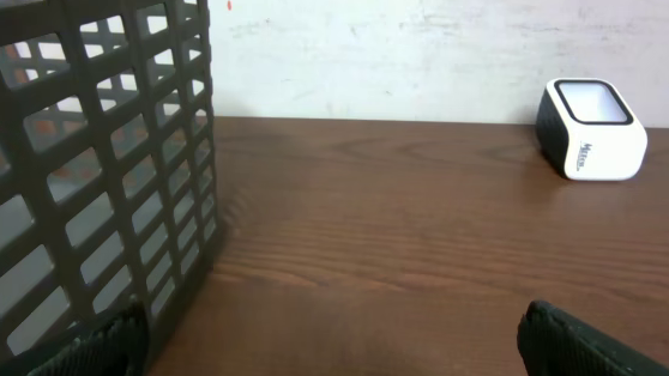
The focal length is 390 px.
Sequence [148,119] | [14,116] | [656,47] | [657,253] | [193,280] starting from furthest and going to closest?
[656,47], [657,253], [193,280], [148,119], [14,116]

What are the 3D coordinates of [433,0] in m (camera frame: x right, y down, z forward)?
(0.134, -0.253, 0.522)

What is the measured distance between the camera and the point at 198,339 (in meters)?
0.286

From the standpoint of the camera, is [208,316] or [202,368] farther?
[208,316]

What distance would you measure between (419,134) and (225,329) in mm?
391

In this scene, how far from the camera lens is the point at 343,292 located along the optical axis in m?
0.322

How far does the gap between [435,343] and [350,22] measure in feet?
1.434

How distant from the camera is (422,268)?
1.132 feet

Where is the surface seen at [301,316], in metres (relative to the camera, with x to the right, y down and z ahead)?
(-0.026, 0.100, 0.303)

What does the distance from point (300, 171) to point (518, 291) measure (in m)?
0.274

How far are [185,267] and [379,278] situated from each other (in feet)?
0.518

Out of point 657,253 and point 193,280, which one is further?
point 657,253

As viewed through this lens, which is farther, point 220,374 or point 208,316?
point 208,316

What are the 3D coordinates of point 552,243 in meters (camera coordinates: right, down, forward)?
(0.207, 0.053, 0.369)

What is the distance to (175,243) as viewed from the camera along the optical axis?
25.2 cm

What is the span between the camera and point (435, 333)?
0.950ft

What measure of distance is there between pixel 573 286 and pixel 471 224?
0.103 meters

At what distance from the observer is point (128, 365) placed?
0.090 meters

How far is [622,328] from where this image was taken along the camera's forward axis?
0.290 m

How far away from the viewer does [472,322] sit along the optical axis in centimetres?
29.7

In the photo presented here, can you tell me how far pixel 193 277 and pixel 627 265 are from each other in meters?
0.373

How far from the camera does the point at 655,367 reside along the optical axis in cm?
6.3

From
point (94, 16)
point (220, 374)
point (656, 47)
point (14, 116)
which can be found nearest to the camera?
point (14, 116)
